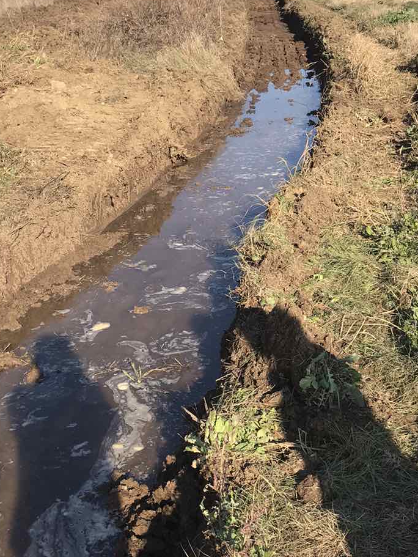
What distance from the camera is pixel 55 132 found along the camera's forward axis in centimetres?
1042

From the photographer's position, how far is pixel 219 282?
753 cm

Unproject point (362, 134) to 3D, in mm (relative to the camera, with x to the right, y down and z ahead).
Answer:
(2374, -2226, 9993)

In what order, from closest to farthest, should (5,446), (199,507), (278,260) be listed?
(199,507)
(5,446)
(278,260)

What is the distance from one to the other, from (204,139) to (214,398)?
878cm

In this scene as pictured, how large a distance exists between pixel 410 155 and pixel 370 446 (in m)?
5.89

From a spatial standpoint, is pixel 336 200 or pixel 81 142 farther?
pixel 81 142

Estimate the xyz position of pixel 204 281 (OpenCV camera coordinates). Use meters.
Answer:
(-0.06, 0.04, 7.56)

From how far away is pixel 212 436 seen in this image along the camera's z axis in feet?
13.4

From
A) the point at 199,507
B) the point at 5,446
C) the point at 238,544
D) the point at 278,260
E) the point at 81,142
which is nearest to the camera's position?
the point at 238,544

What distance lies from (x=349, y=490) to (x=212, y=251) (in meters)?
5.04

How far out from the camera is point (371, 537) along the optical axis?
3.31 metres

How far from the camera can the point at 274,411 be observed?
4368 millimetres

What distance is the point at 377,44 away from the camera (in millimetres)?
15569

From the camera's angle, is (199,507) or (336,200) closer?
(199,507)

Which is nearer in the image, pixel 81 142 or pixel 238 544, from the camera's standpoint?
pixel 238 544

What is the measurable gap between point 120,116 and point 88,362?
6.74 m

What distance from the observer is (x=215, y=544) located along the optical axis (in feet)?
11.1

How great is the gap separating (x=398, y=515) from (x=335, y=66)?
41.6 ft

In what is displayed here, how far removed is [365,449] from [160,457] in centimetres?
171

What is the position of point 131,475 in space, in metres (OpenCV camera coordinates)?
(-0.60, 1.51, 4.67)

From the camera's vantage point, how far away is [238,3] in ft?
86.8

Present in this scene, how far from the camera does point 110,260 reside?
319 inches
